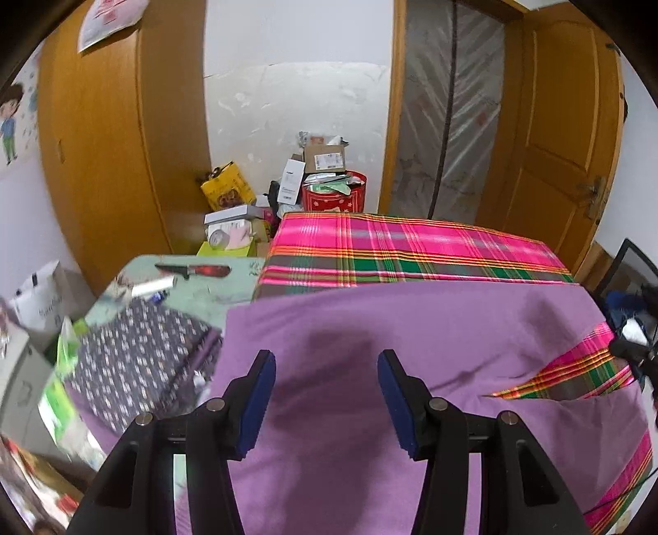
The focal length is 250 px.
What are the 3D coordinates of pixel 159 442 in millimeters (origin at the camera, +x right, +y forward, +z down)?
(-56, 58, 51)

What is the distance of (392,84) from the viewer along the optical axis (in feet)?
2.979

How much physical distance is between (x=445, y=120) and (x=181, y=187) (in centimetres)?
157.5

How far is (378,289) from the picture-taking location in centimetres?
34.3

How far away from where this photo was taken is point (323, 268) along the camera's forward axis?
1.321 ft

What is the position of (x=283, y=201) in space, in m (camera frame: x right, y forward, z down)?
(-0.223, 1.221, -0.448)

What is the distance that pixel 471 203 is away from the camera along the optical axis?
1.591 meters

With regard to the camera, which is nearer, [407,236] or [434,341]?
[434,341]

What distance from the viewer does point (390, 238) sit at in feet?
1.596

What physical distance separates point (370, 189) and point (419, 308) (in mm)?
1145

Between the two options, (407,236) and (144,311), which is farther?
(407,236)

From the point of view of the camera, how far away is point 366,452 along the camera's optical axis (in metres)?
0.192

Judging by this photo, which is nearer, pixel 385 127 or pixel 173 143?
pixel 173 143

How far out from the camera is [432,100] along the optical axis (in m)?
1.139

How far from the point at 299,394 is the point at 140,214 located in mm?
975

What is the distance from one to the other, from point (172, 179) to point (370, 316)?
1.025m

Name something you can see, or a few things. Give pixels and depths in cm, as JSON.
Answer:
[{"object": "side table", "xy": [193, 284], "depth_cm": 55.4}, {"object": "large purple fleece garment", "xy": [411, 329], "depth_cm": 30.4}, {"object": "red tin", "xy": [335, 198], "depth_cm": 107.3}, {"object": "dark dotted cloth", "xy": [135, 354], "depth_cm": 31.4}]

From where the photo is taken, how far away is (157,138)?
0.676 meters
